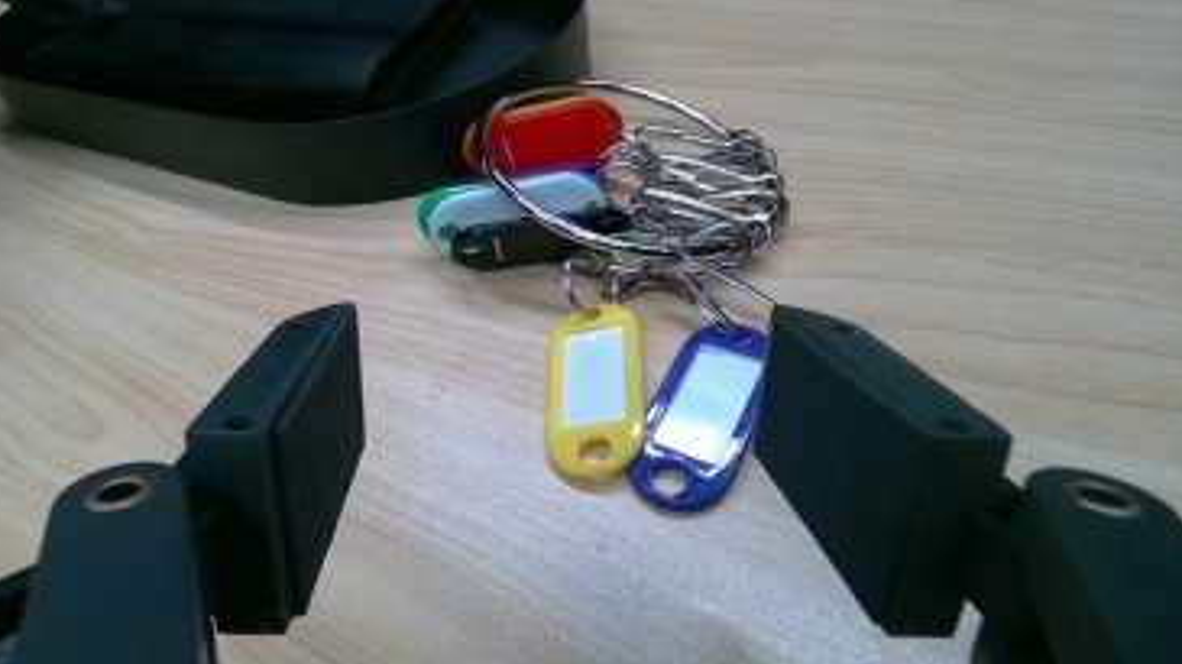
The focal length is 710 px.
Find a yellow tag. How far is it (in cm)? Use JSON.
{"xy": [594, 435], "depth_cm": 14.7}
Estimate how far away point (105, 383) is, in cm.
18.6
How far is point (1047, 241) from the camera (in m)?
0.174
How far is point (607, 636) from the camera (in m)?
0.123
